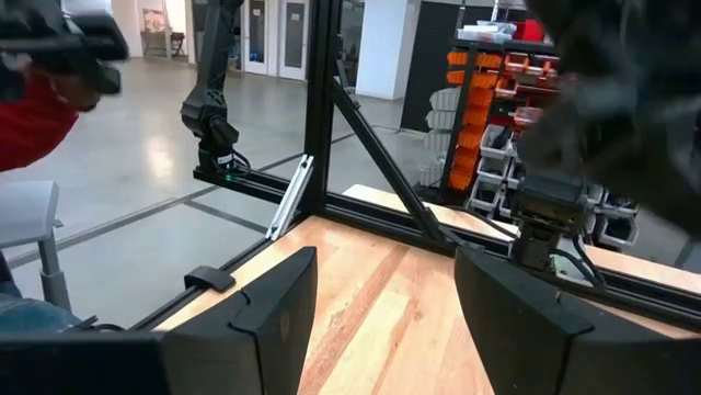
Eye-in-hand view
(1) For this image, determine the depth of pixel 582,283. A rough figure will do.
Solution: 512 mm
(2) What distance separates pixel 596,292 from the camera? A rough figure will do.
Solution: 510 mm
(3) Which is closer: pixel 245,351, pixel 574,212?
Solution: Pixel 245,351
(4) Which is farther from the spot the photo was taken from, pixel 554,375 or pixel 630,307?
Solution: Pixel 630,307
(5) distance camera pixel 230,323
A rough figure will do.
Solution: 61 mm
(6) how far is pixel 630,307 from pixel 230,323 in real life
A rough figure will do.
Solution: 618 mm
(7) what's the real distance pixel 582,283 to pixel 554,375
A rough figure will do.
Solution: 546 mm
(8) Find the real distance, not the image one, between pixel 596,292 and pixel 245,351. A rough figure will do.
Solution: 597 mm
